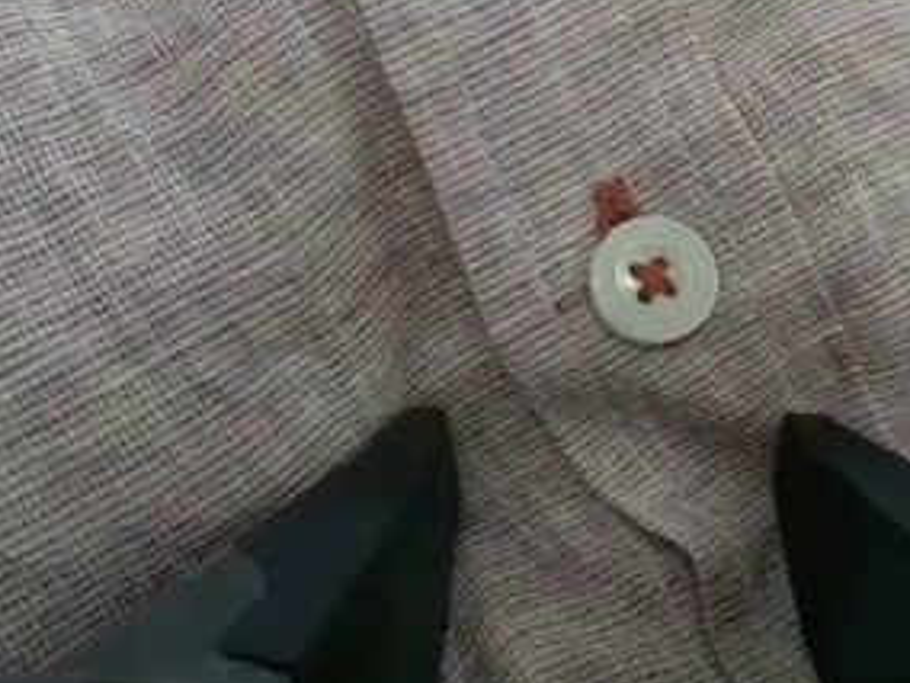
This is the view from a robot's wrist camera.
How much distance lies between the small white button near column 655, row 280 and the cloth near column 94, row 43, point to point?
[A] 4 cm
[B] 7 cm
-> [B] 7 cm
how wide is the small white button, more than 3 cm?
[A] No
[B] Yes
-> [A] No
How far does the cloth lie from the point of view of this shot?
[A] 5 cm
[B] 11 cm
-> [B] 11 cm
